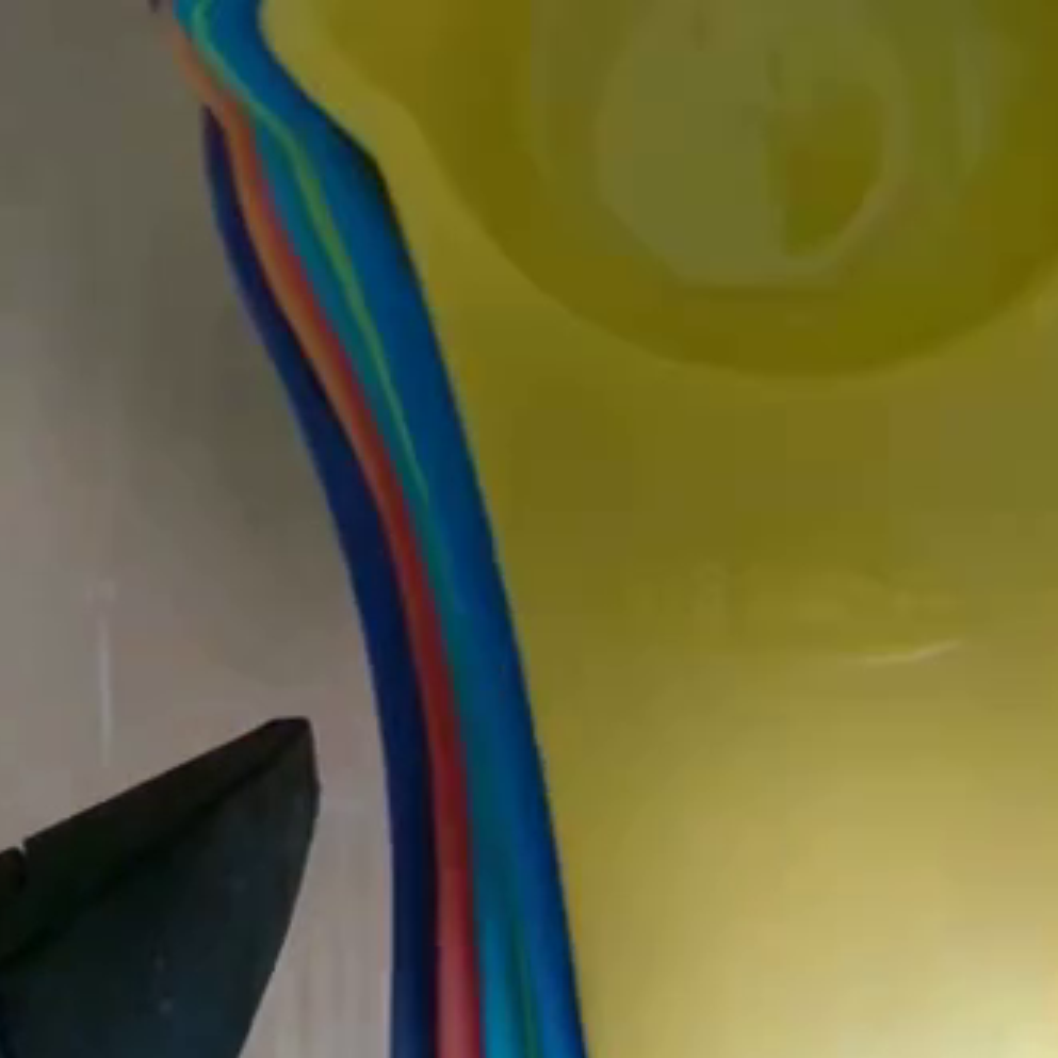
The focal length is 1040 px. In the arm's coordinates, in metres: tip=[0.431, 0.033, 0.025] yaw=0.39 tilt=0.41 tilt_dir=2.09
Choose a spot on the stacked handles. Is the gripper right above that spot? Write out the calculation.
Stacked handles: at (807, 864)
Spot straight below the gripper: (685, 758)
Error right in the picture ≈ 0.007 m
Error up in the picture ≈ -0.003 m
Picture right, in the arm's axes = (cos(yaw), sin(yaw)) = (cos(0.39), sin(0.39)) = (0.925, 0.380)
Picture up, in the arm's axes = (-sin(yaw), cos(yaw)) = (-0.380, 0.925)
Move = error right × picture right + error up × picture up = 0.007 × (0.925, 0.380) + (-0.003) × (-0.380, 0.925) = (0.008, 0.000) m
New position = tip + move = (0.431, 0.033) + (0.008, 0.000) = (0.439, 0.033) m
Length of the move = √(0.008² + 0.000²) = 0.008 m
Lined up (within 0.02 m)? 0.008 < 0.02, so yes
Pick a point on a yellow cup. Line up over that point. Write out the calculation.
Yellow cup: at (839, 193)
Spot straight below the gripper: (685, 758)
Error right in the picture ≈ 0.009 m
Error up in the picture ≈ 0.044 m
Picture right, in the arm's axes = (cos(yaw), sin(yaw)) = (cos(0.39), sin(0.39)) = (0.925, 0.380)
Picture up, in the arm's axes = (-sin(yaw), cos(yaw)) = (-0.380, 0.925)
Move = error right × picture right + error up × picture up = 0.009 × (0.925, 0.380) + 0.044 × (-0.380, 0.925) = (-0.008, 0.044) m
New position = tip + move = (0.431, 0.033) + (-0.008, 0.044) = (0.423, 0.077) m
Length of the move = √((-0.008)² + 0.044²) = 0.045 m
Already lined up (within 0.02 m)? 0.045 ≥ 0.02, so no
